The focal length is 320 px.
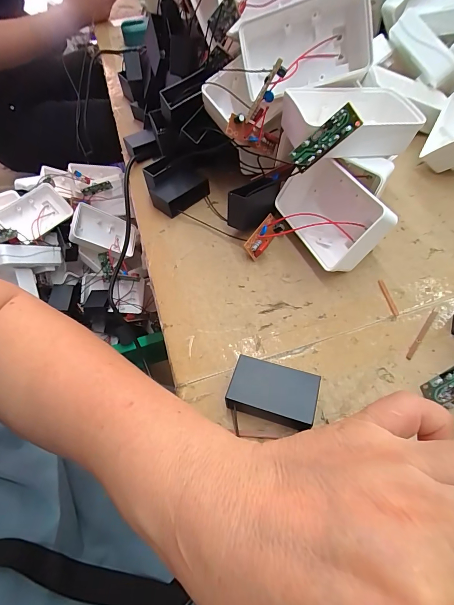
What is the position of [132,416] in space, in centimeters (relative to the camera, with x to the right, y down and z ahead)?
(-4.3, 5.2, 14.6)

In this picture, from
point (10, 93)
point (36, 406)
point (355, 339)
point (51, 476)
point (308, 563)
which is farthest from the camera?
point (10, 93)

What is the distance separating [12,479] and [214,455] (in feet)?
0.798

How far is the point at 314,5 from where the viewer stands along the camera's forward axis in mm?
234

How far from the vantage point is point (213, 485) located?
0.388 feet

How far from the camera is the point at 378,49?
13.99 inches

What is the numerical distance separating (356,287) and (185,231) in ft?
0.490

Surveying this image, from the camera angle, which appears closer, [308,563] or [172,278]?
[308,563]

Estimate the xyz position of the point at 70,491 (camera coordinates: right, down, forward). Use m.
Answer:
(-0.155, 0.187, 0.317)

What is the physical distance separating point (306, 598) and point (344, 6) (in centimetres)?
34.2

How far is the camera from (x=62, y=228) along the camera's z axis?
47.9 centimetres

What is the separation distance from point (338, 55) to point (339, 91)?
0.032m

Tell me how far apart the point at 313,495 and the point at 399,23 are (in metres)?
0.470

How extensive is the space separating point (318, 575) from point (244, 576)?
0.076 feet

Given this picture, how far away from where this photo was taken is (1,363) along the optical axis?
179mm

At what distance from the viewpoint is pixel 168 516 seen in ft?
0.384

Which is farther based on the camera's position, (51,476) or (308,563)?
(51,476)

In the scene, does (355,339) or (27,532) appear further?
(27,532)

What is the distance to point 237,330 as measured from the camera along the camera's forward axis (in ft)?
0.728

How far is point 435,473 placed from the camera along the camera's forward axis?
0.341ft

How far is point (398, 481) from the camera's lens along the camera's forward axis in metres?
0.101

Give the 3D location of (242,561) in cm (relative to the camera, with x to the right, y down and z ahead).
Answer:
(0.5, 8.0, 9.9)

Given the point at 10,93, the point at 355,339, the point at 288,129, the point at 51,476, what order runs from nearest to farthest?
the point at 355,339 → the point at 288,129 → the point at 51,476 → the point at 10,93
